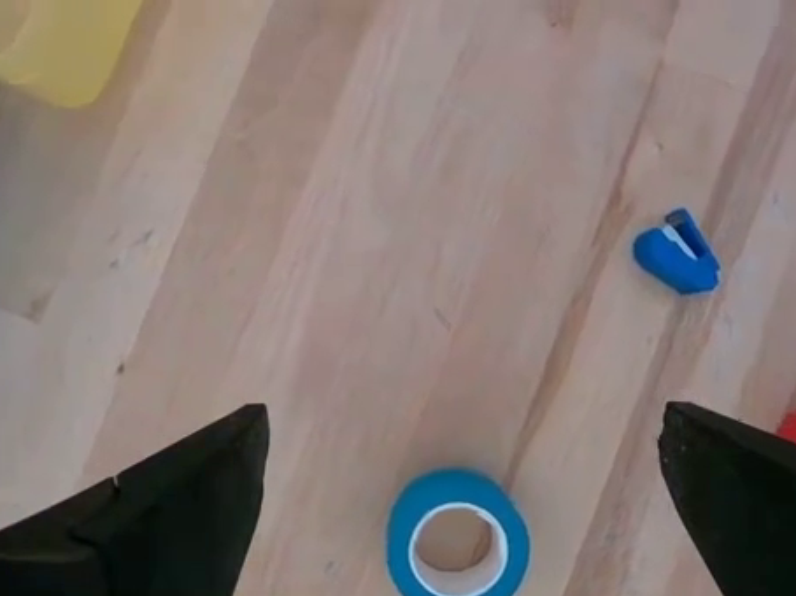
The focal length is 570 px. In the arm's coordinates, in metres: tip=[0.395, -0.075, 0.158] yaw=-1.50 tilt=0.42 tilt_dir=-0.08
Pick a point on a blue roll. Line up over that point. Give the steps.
Blue roll: pixel (454, 544)
Where the gripper would land: (405, 386)
Gap right in the picture ≈ 0.023 m
Gap up in the picture ≈ -0.074 m
Picture right, in the arm's axes = (cos(yaw), sin(yaw)) = (cos(-1.50), sin(-1.50)) = (0.071, -0.997)
Picture up, in the arm's axes = (-sin(yaw), cos(yaw)) = (0.997, 0.071)
Move = gap right × picture right + gap up × picture up = 0.023 × (0.071, -0.997) + (-0.074) × (0.997, 0.071) = (-0.072, -0.028) m
Target = tip + move = (0.395, -0.075) + (-0.072, -0.028) = (0.323, -0.103) m
Length of the move = √((-0.072)² + (-0.028)²) = 0.077 m
Already lined up (within 0.02 m)? 0.077 ≥ 0.02, so no
